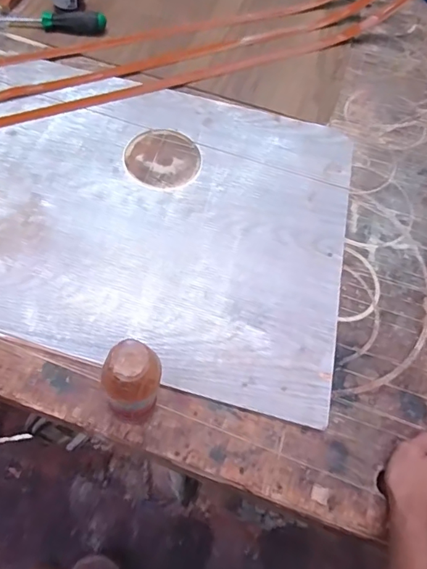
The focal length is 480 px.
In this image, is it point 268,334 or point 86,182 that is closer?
point 268,334

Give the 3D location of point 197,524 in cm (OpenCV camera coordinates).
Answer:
(-4.6, 60.5, 125.9)

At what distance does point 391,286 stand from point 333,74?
1.335ft

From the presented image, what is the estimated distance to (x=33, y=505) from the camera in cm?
122.7

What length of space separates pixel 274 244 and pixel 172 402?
0.258 m

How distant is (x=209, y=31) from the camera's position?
0.859 metres

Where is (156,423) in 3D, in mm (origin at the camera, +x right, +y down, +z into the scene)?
(-67, 157, 553)

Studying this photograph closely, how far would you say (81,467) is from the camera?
1.266 meters

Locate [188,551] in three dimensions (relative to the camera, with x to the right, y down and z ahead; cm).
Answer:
(-6.8, 65.8, 123.4)

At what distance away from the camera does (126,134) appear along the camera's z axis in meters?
0.725

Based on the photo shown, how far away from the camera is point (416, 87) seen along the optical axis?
86.1cm

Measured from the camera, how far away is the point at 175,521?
1.254 metres

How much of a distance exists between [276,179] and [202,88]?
223mm

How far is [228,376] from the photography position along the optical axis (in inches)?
23.00

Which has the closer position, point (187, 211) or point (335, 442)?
point (335, 442)

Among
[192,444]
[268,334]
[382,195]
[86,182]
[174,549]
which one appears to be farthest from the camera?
[174,549]

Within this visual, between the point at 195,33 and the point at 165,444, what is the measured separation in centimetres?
71.4

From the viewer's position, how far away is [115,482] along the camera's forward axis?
1264 mm

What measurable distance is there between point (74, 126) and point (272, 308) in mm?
414

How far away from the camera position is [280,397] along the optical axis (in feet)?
1.914

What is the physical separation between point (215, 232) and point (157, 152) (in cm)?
17.0

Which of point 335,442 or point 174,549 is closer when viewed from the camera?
point 335,442

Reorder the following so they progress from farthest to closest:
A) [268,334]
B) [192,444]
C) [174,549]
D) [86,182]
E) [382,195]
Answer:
[174,549] → [382,195] → [86,182] → [268,334] → [192,444]
